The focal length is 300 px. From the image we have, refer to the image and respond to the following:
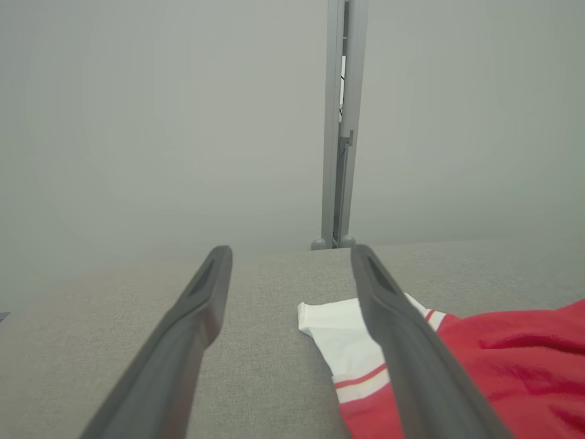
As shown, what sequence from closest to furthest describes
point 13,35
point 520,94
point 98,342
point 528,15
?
point 98,342 < point 13,35 < point 528,15 < point 520,94

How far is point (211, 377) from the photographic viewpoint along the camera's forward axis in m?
0.251

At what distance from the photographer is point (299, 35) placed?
1.902ft

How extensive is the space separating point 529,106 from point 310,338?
0.746m

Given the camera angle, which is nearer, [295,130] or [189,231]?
[295,130]

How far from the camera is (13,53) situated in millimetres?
547

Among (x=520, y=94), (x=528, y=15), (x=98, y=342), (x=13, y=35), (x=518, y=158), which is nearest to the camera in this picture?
(x=98, y=342)

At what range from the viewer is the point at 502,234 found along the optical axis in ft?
2.636

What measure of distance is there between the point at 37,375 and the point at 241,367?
7.55 inches

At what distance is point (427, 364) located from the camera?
61mm

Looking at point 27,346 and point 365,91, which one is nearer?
point 27,346

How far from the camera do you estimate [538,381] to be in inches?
7.97

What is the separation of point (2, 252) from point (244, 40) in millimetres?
762

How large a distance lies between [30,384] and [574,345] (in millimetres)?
465

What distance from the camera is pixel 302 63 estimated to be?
600mm

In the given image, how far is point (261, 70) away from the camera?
0.599m

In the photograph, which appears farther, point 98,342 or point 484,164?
point 484,164

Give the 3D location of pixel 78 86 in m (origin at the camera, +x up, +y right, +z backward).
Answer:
(0.259, -0.416, -0.583)

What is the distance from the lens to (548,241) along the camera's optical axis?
0.475 metres

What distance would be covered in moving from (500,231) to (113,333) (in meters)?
0.908

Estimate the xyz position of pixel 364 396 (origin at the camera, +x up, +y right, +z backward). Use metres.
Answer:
(-0.125, 0.051, -0.203)

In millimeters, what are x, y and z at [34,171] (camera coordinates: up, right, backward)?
(104, -558, -639)

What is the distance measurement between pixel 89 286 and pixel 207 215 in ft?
1.114
